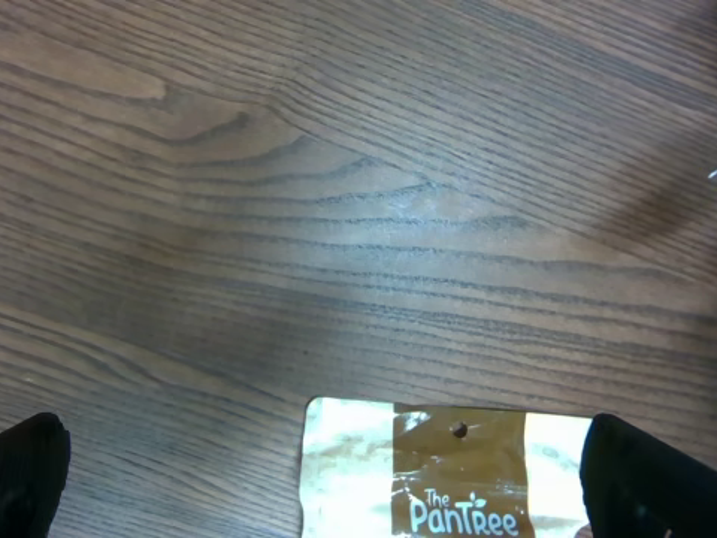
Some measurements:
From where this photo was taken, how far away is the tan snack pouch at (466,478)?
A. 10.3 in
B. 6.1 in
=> A
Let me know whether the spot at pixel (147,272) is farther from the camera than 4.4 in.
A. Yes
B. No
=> A
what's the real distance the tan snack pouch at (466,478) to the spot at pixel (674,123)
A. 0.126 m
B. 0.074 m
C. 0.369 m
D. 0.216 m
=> D
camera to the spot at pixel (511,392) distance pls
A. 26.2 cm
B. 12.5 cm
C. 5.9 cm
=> A
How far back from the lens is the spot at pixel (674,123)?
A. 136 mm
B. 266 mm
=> B
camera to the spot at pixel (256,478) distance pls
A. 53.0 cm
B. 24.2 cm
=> B
